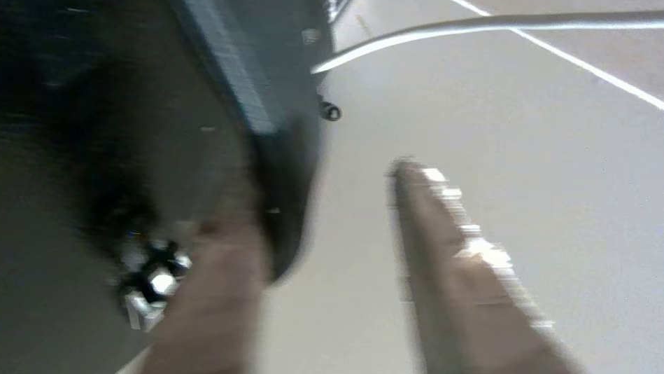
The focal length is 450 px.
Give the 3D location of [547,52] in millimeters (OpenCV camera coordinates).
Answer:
(193, -121, 428)

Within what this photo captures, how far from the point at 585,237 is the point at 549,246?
31 mm

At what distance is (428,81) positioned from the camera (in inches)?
17.47

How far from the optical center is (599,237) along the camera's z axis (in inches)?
16.15

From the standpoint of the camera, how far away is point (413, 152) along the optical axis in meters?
0.439

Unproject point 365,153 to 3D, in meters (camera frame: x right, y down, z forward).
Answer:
(0.032, -0.032, 0.447)

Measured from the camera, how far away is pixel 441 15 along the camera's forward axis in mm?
446

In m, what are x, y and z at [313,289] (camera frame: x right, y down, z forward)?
(-0.018, 0.101, 0.440)

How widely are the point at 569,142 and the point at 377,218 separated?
181mm

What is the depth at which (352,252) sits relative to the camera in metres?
0.440

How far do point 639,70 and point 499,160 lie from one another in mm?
126

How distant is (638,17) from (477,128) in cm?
14.0

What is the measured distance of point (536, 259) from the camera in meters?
0.413

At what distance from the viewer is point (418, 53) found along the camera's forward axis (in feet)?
1.470

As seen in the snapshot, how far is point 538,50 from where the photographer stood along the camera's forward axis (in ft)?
1.408

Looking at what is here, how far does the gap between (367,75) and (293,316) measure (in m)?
0.248

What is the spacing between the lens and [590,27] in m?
0.374

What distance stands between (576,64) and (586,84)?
2.0 cm
